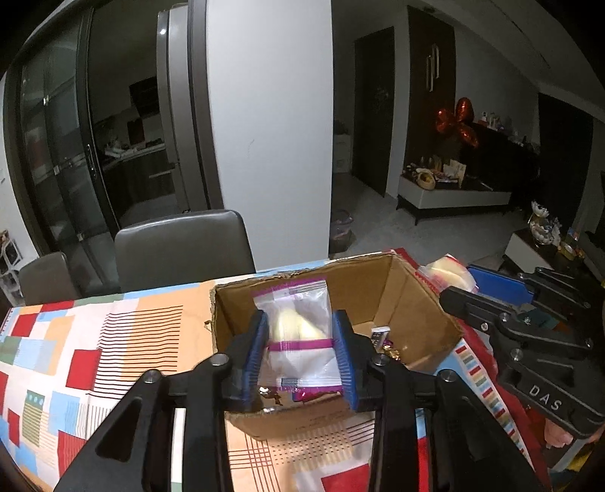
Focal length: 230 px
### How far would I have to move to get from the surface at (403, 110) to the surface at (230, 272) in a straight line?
~91.4 inches

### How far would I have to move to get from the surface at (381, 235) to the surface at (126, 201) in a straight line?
~127.4 inches

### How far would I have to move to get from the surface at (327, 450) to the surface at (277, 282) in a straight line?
~8.9 inches

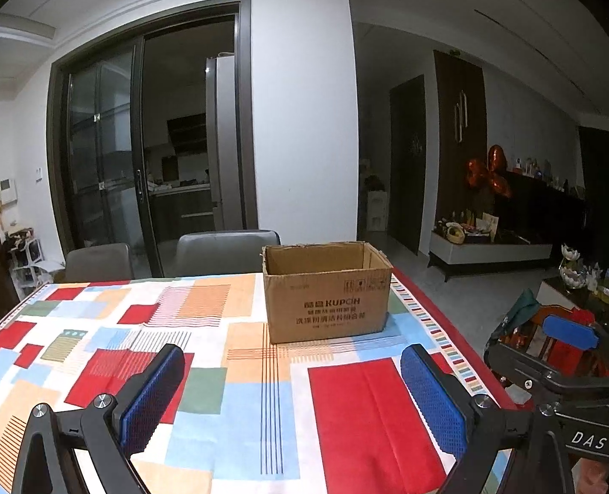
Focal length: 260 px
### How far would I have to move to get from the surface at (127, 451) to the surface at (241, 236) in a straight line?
~32.6 inches

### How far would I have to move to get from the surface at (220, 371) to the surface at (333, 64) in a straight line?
~61.6 inches

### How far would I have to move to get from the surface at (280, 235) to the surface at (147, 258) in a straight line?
~37.3 inches

